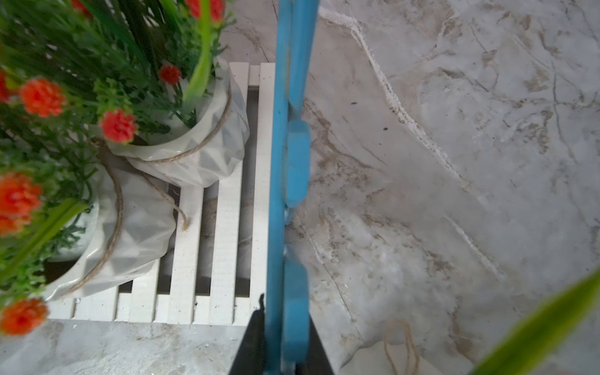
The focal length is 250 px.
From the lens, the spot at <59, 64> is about eight centimetres away.
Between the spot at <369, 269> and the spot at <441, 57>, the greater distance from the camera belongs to the spot at <441, 57>.
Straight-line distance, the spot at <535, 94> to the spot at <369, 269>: twenty-three centimetres.
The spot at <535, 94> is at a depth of twenty-seven centimetres.
